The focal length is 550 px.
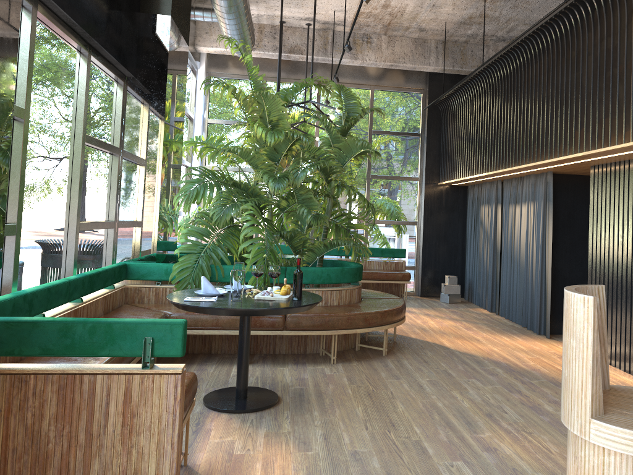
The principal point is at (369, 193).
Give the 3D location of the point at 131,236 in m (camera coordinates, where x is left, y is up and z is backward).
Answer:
(2.28, -0.41, -5.29)

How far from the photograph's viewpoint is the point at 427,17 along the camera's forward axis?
329 inches

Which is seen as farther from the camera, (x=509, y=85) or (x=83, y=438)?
(x=509, y=85)

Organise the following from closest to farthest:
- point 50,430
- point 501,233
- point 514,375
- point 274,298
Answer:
1. point 50,430
2. point 274,298
3. point 514,375
4. point 501,233

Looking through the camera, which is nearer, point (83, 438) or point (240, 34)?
point (83, 438)

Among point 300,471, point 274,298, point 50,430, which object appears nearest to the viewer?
point 50,430

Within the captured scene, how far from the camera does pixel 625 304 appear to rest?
207 inches

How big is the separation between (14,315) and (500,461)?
2834 mm

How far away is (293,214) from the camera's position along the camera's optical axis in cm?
584

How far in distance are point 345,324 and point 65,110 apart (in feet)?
9.53

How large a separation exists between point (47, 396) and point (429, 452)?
6.68 feet

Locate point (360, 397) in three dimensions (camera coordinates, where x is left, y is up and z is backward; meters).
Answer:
(0.06, -1.54, -4.13)

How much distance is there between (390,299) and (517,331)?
197 cm

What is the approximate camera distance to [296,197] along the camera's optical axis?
611 cm

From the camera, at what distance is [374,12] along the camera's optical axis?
27.0 feet

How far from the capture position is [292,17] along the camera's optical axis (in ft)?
28.1

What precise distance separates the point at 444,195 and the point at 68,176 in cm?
680

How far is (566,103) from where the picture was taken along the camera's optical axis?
18.3 ft

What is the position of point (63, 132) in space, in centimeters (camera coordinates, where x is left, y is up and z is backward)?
(226, 45, -406)

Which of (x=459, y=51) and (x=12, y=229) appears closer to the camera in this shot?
(x=12, y=229)

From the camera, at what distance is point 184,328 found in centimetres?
251

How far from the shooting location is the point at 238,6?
584 cm

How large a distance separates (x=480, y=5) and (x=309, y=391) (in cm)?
589
